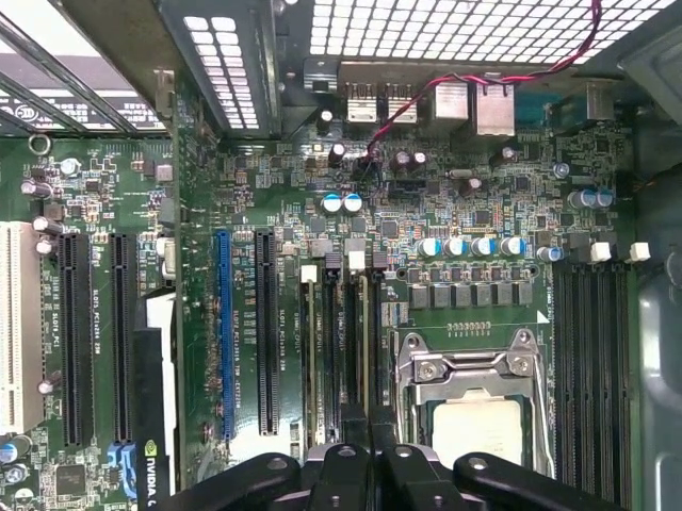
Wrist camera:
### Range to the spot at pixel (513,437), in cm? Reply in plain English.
It's 19.7 cm away.

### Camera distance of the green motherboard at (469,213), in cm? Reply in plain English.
The depth is 20.3 cm.

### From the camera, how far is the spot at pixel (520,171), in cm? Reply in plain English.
It's 20.6 cm away.

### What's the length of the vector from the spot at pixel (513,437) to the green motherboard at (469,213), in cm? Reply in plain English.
Best guess: 10.8 cm.

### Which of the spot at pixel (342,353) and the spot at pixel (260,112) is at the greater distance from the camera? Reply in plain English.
The spot at pixel (342,353) is more distant.

